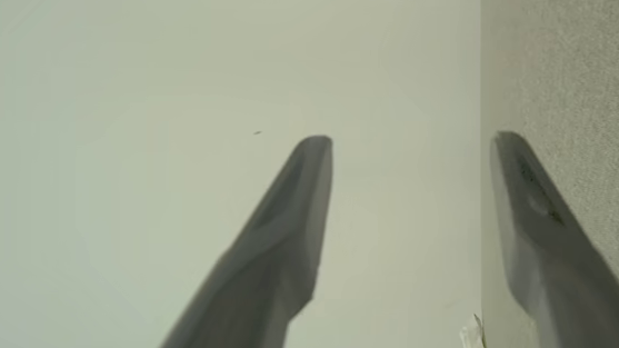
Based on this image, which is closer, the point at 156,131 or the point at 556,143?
the point at 556,143

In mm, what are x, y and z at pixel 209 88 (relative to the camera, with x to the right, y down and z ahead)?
(-116, -104, 687)

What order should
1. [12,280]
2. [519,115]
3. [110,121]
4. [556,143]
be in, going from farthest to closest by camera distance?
[12,280], [110,121], [519,115], [556,143]

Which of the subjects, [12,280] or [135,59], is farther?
[12,280]

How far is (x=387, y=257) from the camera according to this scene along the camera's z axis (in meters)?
0.869

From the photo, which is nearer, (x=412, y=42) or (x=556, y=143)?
(x=556, y=143)

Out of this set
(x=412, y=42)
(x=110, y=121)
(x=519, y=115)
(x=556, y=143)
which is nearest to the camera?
(x=556, y=143)

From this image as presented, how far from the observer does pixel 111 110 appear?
0.706 metres

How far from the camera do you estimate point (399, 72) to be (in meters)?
0.665

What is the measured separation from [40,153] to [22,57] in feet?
0.424

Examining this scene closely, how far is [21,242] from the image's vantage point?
0.847 meters

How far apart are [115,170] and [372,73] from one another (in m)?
0.354

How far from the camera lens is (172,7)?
2.054ft

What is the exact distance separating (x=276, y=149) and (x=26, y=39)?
0.299 meters

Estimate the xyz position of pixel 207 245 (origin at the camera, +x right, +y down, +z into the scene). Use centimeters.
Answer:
(-14.2, 10.2, 84.6)

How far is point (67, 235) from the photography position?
2.730ft

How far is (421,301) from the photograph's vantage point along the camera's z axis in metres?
0.935

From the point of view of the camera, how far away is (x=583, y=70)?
0.210 metres

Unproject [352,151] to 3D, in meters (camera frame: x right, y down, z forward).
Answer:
(0.059, -0.030, 0.742)

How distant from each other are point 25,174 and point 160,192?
15.9 cm

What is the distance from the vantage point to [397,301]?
3.064 ft

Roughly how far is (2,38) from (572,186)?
0.633 metres

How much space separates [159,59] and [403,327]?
0.613 m
